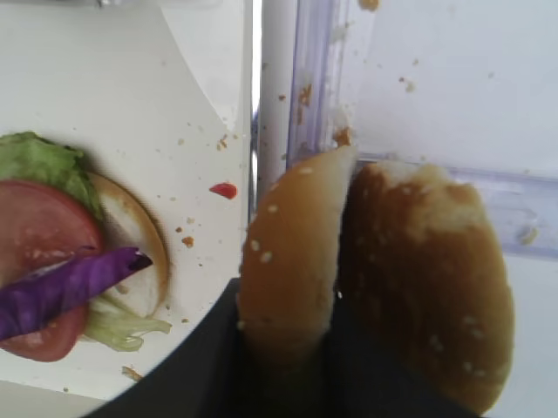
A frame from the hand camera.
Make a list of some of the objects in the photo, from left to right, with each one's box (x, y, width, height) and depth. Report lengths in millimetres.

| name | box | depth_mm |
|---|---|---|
| red tomato slice | [0, 180, 102, 181] | 170 |
| purple cabbage piece | [0, 247, 153, 93] | 177 |
| green lettuce leaf | [0, 131, 103, 89] | 179 |
| white tray | [0, 0, 250, 400] | 176 |
| green lettuce leaf | [85, 296, 87, 56] | 199 |
| clear plastic container | [288, 0, 270, 259] | 159 |

